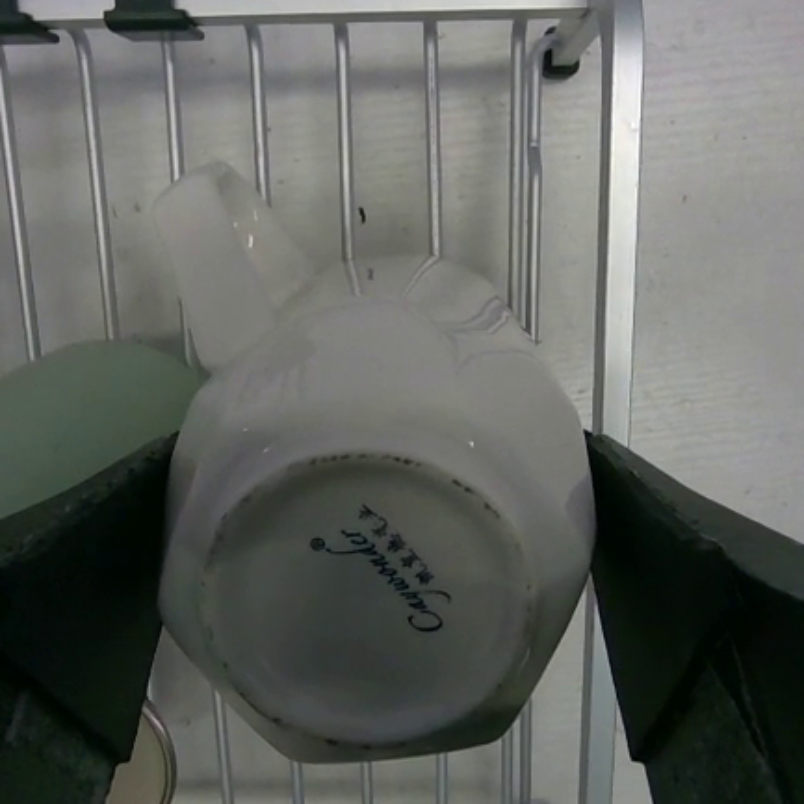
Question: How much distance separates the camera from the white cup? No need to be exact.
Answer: 10cm

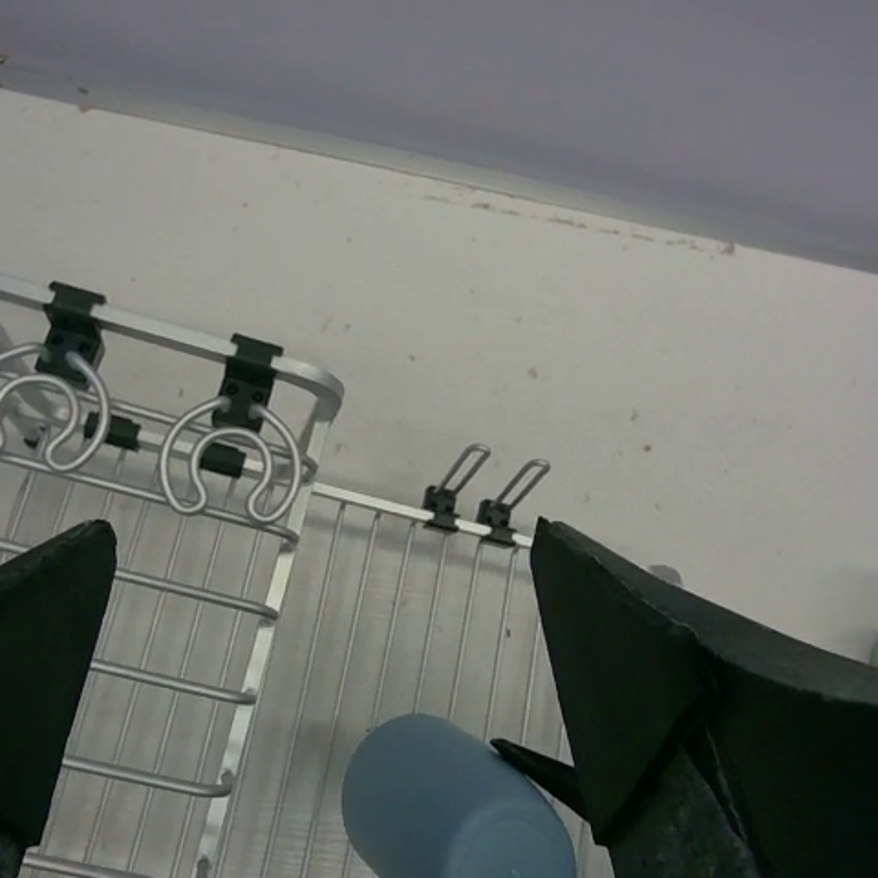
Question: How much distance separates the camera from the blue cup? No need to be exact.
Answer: 27cm

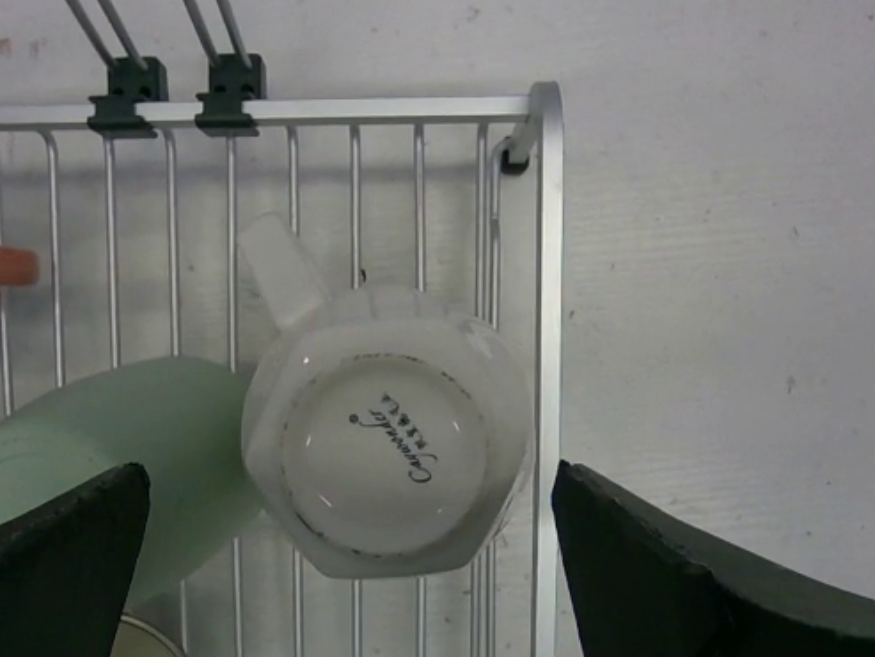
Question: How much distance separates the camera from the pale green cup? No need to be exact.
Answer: 20cm

